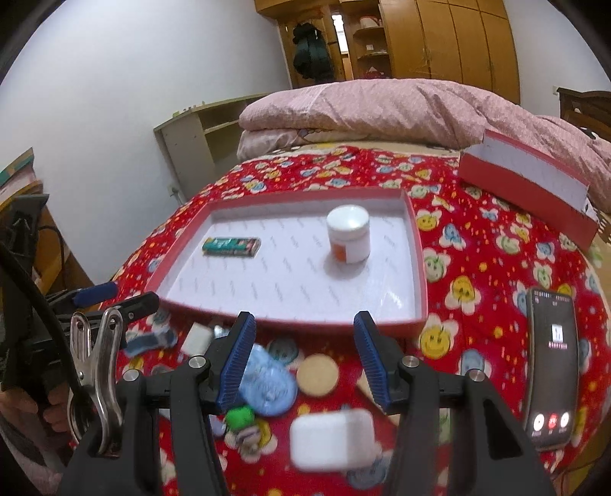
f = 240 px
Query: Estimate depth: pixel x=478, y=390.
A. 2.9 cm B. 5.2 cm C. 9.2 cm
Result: B
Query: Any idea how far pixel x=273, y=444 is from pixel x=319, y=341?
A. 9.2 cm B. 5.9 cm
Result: A
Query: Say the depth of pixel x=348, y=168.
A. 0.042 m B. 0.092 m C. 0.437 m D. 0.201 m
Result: C
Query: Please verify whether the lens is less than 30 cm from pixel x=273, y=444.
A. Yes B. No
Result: A
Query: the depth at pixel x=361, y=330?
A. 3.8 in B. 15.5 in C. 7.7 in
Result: A
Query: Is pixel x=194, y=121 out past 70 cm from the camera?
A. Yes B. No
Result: A
